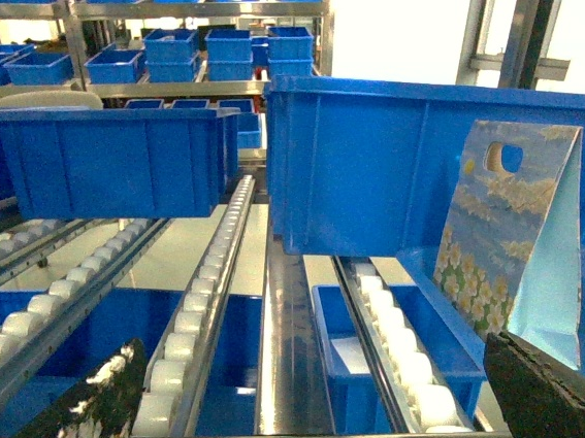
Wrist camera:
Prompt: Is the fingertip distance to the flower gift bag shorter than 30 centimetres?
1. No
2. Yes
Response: 2

